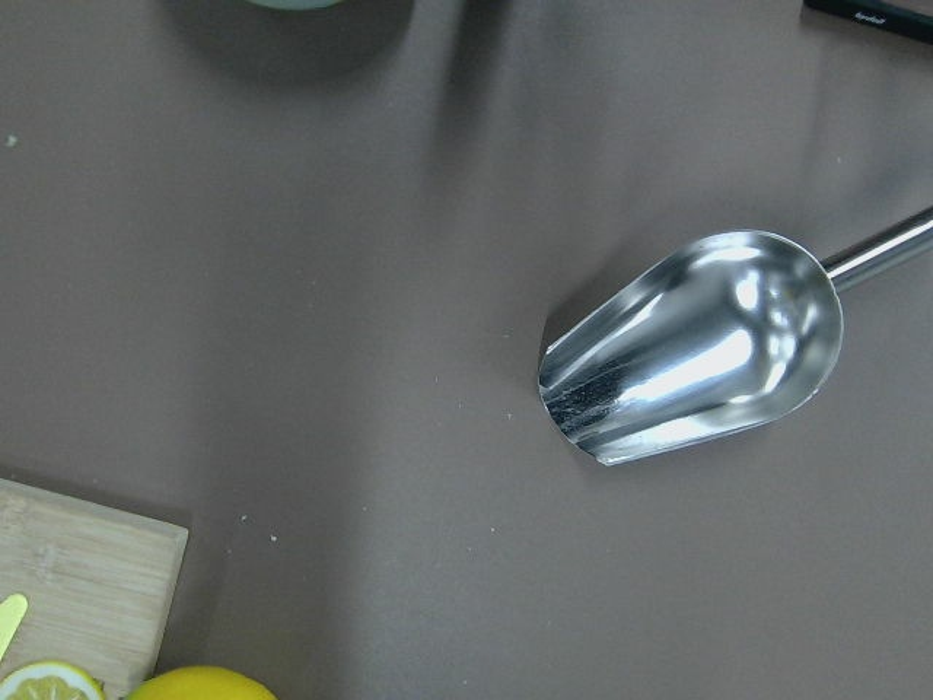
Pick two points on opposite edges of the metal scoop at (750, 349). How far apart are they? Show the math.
Physical size ≈ 9.9 cm
Edge pixels: (716, 236), (772, 420)
Size in pixels = √((772 − 716)² + (420 − 236)²) = 192 px
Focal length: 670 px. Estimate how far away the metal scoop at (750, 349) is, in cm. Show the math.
Distance = focal length × physical size ÷ size in pixels = 670 × 9.9 ÷ 192 = 34.5 cm
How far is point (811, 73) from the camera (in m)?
0.356
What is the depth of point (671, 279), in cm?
33.5
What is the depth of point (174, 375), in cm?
35.6
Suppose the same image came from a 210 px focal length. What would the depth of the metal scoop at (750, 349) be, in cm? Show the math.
Distance = focal length × physical size ÷ size in pixels = 210 × 9.9 ÷ 192 = 10.8 cm
